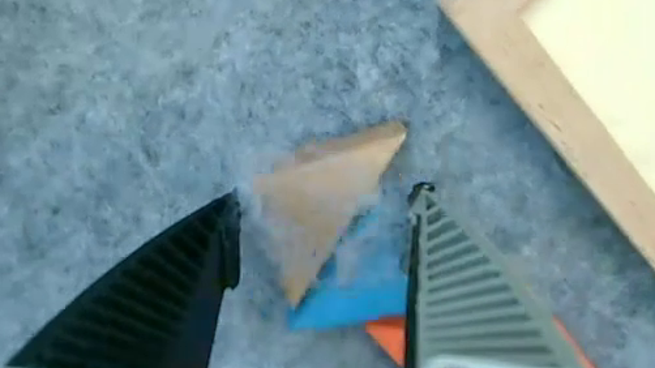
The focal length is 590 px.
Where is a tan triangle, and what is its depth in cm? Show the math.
Position in the image: (316, 192)
Edges: (279, 166), (352, 217)
Apparent span = √((352 − 279)² + (217 − 166)²) = 89 px
True span ≈ 1.9 cm
Depth = focal length × true span ÷ apparent span = 590 × 1.9 ÷ 89 = 12.6 cm
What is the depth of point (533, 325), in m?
0.09
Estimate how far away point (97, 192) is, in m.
0.13
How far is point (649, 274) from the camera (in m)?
0.14
